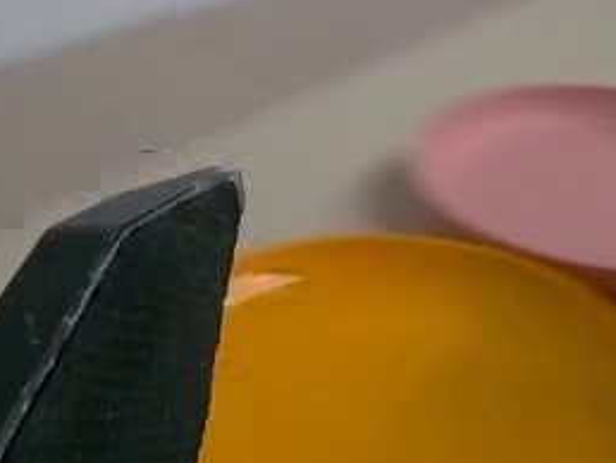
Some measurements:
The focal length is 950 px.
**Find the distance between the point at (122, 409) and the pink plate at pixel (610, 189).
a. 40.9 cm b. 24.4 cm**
a

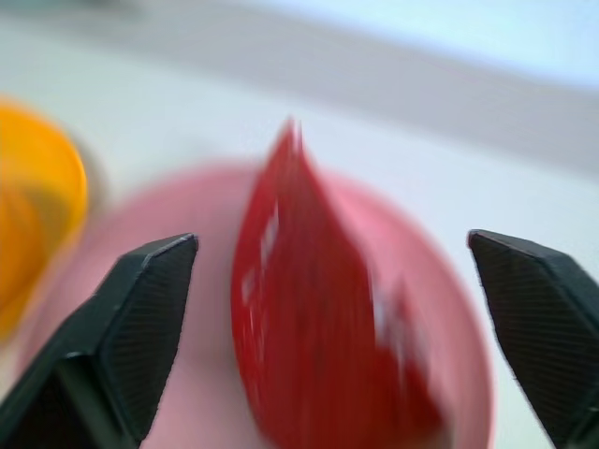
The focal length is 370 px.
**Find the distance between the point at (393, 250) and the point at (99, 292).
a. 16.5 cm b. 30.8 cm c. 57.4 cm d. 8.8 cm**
a

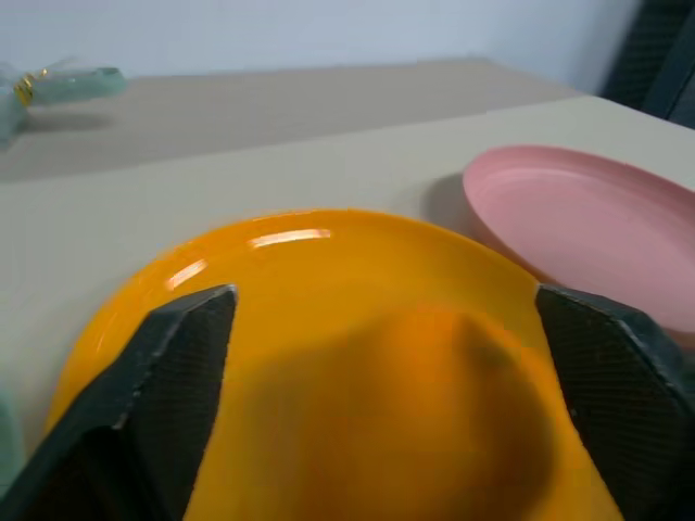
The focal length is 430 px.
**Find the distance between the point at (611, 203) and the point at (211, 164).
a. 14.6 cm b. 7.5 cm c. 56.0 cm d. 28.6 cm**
d

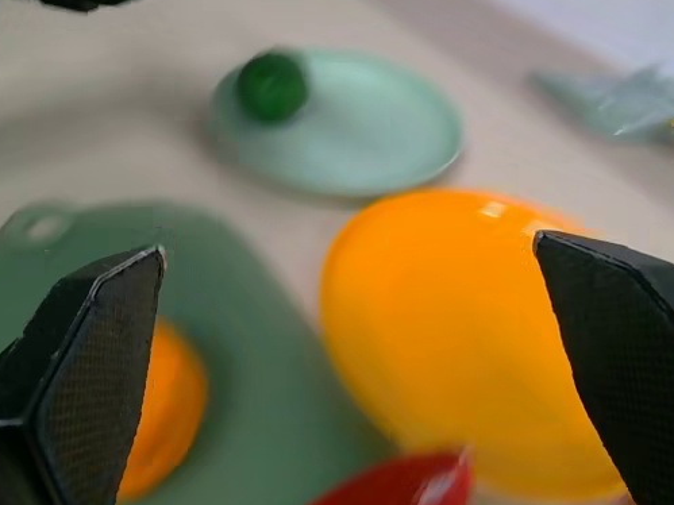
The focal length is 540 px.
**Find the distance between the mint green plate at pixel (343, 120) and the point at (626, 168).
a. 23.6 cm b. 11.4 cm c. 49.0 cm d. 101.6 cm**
a

